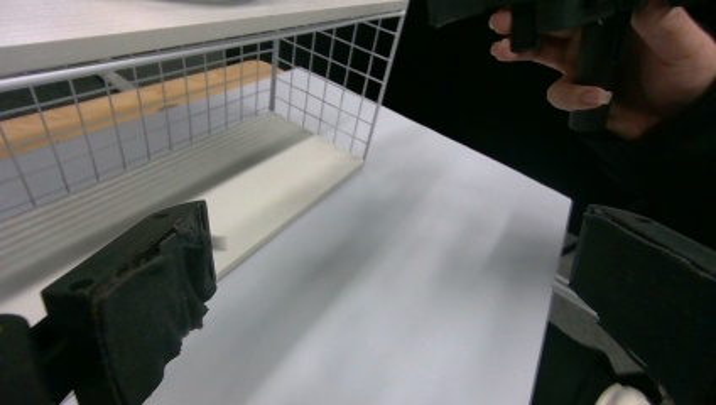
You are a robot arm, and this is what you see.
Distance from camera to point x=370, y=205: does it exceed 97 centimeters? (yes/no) No.
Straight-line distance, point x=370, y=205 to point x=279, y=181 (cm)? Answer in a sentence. The distance of point x=370, y=205 from point x=279, y=181 is about 10.4 centimeters.
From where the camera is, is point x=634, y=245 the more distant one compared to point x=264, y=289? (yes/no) No.
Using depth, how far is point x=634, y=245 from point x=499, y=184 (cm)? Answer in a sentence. From point x=634, y=245 to point x=499, y=184 it is 46.5 centimeters.
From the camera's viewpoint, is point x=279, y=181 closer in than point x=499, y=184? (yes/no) Yes.
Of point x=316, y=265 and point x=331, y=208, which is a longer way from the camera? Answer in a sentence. Between point x=316, y=265 and point x=331, y=208, the object deeper in the scene is point x=331, y=208.
